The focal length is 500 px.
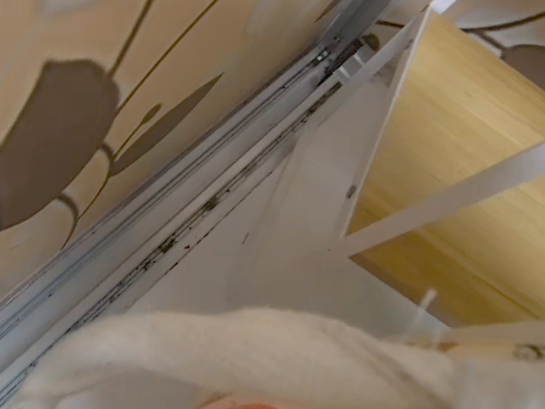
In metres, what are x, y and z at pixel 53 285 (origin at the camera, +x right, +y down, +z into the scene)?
(-0.186, 0.064, 0.392)

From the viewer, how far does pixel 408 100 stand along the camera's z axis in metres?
0.358

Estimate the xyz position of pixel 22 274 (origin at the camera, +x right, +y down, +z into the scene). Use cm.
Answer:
(-20.0, 5.2, 36.4)

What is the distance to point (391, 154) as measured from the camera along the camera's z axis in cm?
33.6

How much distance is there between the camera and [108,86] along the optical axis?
215 millimetres

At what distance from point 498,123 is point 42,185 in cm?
30.9

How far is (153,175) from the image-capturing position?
1.509 feet

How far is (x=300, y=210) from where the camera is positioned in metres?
0.488

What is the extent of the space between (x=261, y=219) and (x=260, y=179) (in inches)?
1.48

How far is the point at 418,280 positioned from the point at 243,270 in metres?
0.169

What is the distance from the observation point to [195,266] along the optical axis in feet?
1.378

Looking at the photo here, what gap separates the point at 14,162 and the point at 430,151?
0.851 feet

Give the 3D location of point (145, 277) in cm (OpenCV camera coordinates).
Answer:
(-10.9, 5.8, 40.7)

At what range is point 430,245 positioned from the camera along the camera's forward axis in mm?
324

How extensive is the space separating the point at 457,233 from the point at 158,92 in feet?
0.654

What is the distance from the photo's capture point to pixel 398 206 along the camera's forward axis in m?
0.324

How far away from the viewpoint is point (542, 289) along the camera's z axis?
1.151 feet
